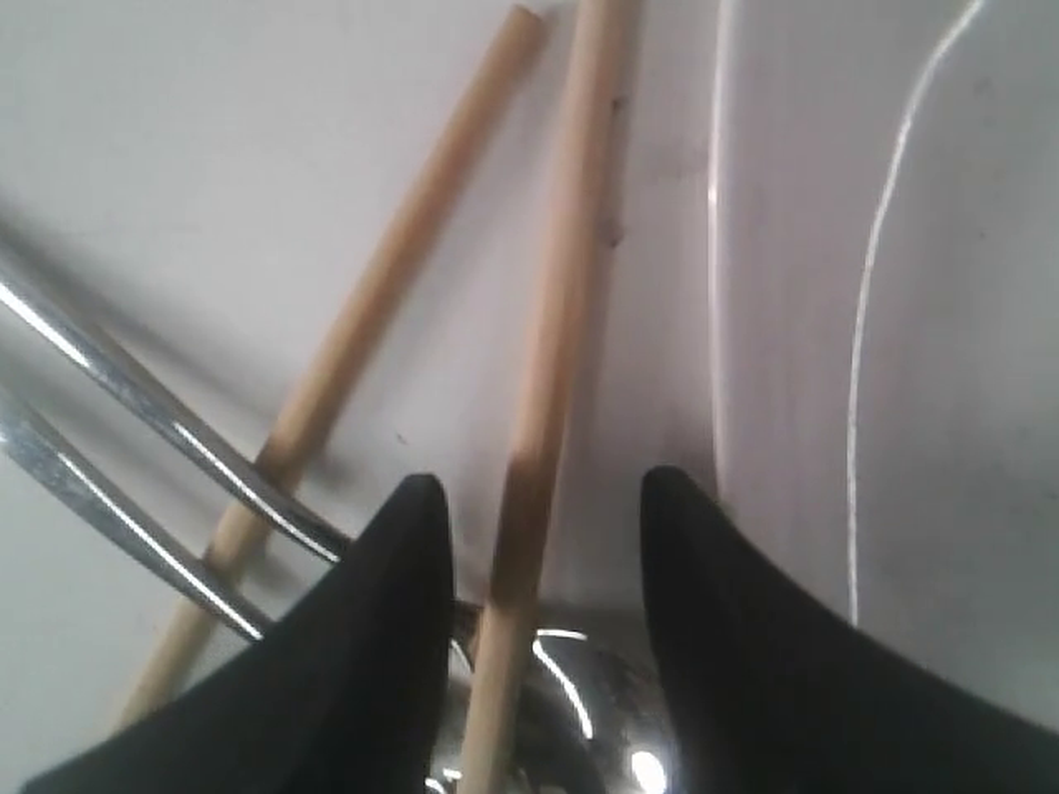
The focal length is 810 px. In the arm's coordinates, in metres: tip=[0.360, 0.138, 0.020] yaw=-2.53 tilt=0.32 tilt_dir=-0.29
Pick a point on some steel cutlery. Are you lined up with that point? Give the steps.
Steel cutlery: at (167, 416)
Spot straight below the gripper: (540, 546)
Offset right in the image ≈ -0.065 m
Offset up in the image ≈ 0.019 m
Image right, in the arm's axes = (cos(yaw), sin(yaw)) = (cos(-2.53), sin(-2.53)) = (-0.819, -0.574)
Image up, in the arm's axes = (-sin(yaw), cos(yaw)) = (0.574, -0.819)
Move = offset right × image right + offset up × image up = -0.065 × (-0.819, -0.574) + 0.019 × (0.574, -0.819) = (0.064, 0.022) m
Target = tip + move = (0.360, 0.138) + (0.064, 0.022) = (0.424, 0.160) m
Length of the move = √(0.064² + 0.022²) = 0.068 m
Lined up (within 0.02 m)? 0.068 ≥ 0.02, so no
